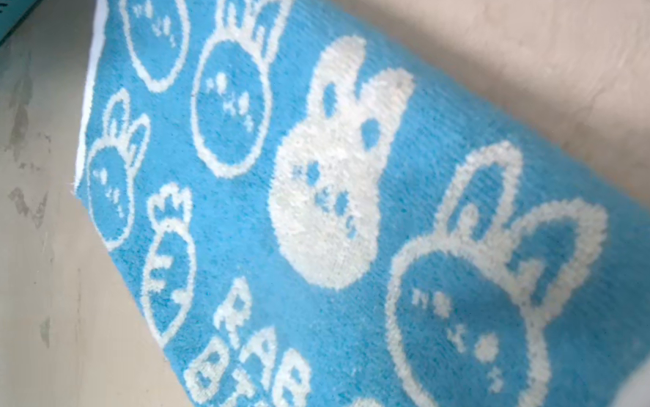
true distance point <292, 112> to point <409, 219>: 55 millimeters
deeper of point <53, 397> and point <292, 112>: Point <53, 397>
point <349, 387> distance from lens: 138 millimeters
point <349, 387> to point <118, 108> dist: 170 millimeters
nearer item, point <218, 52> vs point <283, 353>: Point <283, 353>
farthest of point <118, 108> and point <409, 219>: Point <118, 108>
